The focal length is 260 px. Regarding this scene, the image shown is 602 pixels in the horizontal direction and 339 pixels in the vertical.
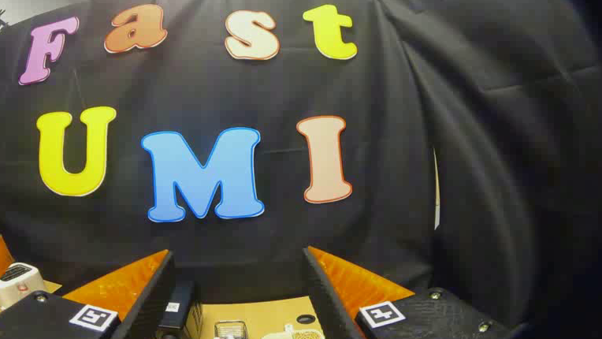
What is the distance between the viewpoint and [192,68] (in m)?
0.666

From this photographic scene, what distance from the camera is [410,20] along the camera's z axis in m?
0.785

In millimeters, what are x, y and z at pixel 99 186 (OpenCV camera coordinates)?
(-583, 74, 570)

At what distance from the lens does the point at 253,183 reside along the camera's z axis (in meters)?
0.723

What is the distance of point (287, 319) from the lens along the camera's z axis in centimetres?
61.5

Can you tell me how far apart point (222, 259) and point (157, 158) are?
0.398m

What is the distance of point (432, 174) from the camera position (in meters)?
0.843

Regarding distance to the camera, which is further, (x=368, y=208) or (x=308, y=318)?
(x=368, y=208)

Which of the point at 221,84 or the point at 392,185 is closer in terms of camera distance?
the point at 221,84

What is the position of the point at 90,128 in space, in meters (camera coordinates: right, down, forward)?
(-0.623, -0.129, 0.552)

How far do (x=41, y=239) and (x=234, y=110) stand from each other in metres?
0.854

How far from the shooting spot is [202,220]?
67.7 centimetres

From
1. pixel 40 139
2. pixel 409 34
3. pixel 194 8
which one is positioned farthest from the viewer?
pixel 409 34

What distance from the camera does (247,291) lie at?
0.710m

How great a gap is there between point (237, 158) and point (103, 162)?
16.16 inches

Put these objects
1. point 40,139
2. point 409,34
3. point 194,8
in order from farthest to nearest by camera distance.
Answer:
point 409,34 → point 194,8 → point 40,139

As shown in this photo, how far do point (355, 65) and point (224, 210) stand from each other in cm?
72.9

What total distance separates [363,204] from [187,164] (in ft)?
1.903

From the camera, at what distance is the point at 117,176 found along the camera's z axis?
59.0 centimetres

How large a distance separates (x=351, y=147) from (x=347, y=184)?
133 mm

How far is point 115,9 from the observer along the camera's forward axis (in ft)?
1.851

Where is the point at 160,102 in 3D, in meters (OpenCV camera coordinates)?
(-0.408, -0.225, 0.633)

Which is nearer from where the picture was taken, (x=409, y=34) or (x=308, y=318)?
(x=308, y=318)
